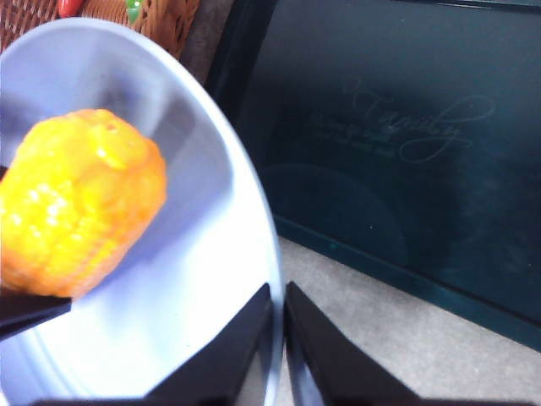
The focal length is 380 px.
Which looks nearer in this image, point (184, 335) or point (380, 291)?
point (184, 335)

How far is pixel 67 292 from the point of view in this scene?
0.474 feet

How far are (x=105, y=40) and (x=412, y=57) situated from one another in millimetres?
157

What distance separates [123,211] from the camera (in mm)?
127

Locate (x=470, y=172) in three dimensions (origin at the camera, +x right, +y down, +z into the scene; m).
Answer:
(0.096, -0.014, 0.191)

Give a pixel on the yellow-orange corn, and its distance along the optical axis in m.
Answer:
(79, 202), 0.121 m

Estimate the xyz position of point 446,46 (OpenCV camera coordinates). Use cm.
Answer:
(9.0, -8.3, 20.4)

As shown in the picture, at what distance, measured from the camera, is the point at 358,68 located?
0.226m

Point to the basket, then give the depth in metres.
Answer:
(161,17), 0.241 metres

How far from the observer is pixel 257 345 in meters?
0.084

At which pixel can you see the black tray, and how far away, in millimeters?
(397,144), 210 millimeters

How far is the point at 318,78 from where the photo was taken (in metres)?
0.237

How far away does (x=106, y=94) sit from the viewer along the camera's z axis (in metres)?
0.156

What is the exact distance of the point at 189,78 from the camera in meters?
0.121

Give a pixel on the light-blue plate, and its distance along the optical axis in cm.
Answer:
(212, 255), 14.7 cm

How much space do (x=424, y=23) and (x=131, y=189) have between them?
0.593 ft

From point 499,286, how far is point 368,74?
131mm

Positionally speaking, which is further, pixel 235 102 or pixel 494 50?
pixel 235 102

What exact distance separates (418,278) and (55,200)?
16.5 cm

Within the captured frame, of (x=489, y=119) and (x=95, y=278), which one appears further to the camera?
(x=489, y=119)

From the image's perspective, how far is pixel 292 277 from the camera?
0.232 m
